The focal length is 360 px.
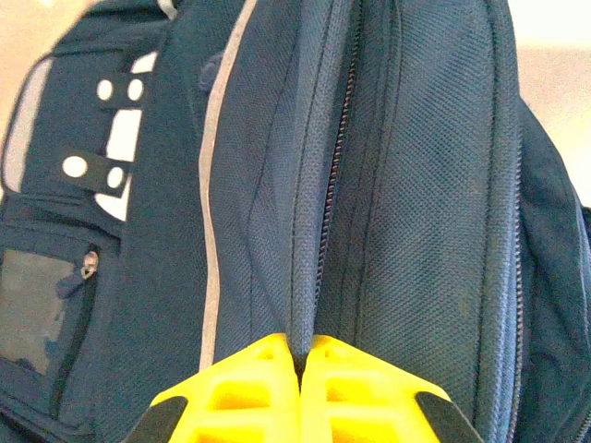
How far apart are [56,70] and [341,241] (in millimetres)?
304

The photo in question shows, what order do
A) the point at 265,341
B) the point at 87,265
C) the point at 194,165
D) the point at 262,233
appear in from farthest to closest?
the point at 87,265
the point at 194,165
the point at 262,233
the point at 265,341

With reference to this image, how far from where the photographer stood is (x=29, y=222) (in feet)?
0.927

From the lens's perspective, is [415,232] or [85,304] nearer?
[415,232]

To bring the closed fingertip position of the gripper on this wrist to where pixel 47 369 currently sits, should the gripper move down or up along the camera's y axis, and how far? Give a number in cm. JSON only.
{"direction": "down", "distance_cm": 7.3}

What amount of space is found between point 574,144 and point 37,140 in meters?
0.392

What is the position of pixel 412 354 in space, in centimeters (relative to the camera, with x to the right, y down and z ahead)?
(2.9, 3.4, 9.0)

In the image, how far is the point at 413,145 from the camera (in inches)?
3.97

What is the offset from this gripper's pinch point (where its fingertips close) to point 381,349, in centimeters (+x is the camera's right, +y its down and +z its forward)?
(2.1, -0.1, 0.1)

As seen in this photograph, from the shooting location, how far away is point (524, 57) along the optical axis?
258 mm

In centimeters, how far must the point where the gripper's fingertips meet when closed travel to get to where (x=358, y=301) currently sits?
2.1

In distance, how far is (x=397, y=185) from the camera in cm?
10.1

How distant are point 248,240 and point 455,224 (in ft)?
0.236

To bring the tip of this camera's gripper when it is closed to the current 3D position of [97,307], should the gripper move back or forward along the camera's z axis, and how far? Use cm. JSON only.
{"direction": "forward", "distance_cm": 16.1}

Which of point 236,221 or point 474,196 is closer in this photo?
point 474,196

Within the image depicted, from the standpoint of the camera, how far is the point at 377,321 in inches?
3.82

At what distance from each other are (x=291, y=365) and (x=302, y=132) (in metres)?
0.053

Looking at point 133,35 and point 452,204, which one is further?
point 133,35

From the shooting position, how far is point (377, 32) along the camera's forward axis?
108 mm

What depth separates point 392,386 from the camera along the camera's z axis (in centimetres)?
6.7

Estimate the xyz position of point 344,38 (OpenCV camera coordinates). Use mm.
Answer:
(12, -45, 90)

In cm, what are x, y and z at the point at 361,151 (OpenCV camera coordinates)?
(1.9, -2.0, 10.7)

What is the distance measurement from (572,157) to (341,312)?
23.0 cm

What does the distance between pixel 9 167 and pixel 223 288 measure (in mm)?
255

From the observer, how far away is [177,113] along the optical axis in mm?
220

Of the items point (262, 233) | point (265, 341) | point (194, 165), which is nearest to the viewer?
point (265, 341)

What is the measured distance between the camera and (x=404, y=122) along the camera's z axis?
0.337 feet
